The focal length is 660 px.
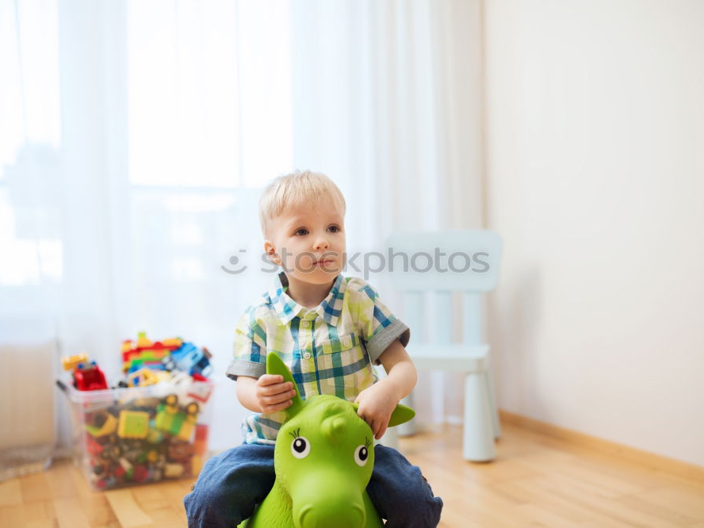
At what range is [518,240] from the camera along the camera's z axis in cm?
213

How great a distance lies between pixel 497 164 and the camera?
2.25m

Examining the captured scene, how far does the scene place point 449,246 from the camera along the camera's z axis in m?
2.04

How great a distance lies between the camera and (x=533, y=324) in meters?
2.07

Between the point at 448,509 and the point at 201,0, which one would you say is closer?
the point at 448,509

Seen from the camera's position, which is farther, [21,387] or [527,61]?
[527,61]

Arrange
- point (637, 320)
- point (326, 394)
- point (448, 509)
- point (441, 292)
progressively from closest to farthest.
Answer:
point (326, 394), point (448, 509), point (637, 320), point (441, 292)

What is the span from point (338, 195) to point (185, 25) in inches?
42.6

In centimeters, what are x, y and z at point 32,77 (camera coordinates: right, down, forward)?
(-83, -49, 173)

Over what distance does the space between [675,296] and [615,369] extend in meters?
0.28

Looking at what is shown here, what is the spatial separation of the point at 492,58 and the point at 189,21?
3.33ft

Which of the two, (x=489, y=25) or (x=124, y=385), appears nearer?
(x=124, y=385)

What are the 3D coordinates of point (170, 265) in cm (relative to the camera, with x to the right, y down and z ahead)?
(-51, 1, 188)

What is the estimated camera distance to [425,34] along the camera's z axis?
2.20 metres

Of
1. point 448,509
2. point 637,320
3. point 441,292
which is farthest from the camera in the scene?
point 441,292

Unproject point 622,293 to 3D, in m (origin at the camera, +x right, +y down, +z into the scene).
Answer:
(0.72, 0.08, 1.76)

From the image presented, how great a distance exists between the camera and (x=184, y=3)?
6.12 feet

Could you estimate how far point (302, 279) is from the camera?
1.04 m

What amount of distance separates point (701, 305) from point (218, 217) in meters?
1.28

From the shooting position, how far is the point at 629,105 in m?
1.72

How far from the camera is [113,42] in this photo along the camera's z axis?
1805 millimetres

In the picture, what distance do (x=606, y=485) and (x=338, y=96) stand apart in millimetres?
1327

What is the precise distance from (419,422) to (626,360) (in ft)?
2.31
